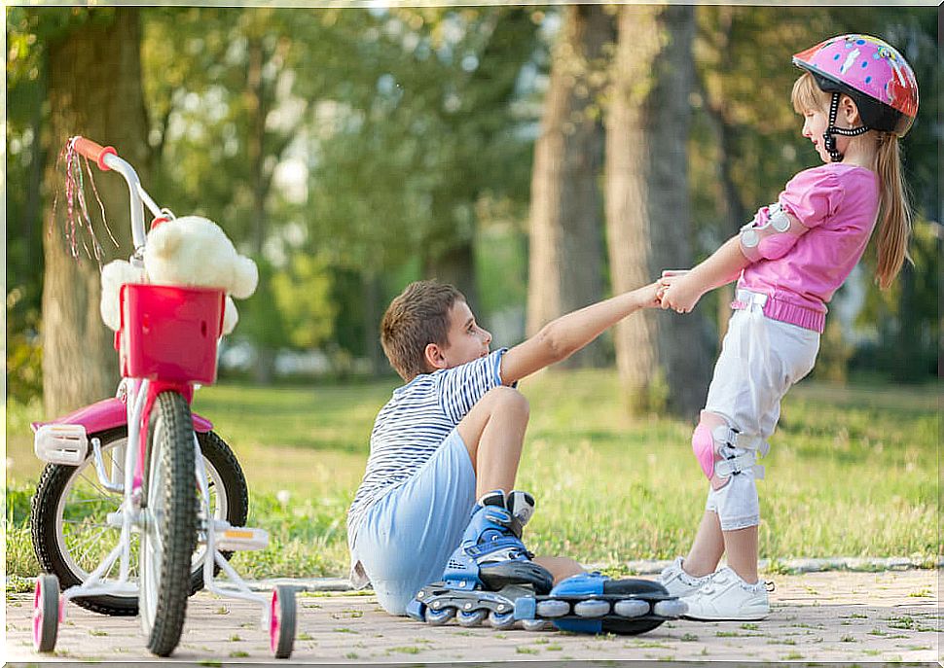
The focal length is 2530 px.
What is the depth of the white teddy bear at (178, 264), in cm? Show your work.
Edge pixels: (101, 274), (258, 274)
True span: about 36.8 cm
Apparent span = 258 - 101 = 157 px
Depth = focal length * true span / apparent span = 2530 * 36.8 / 157 = 593.0 cm
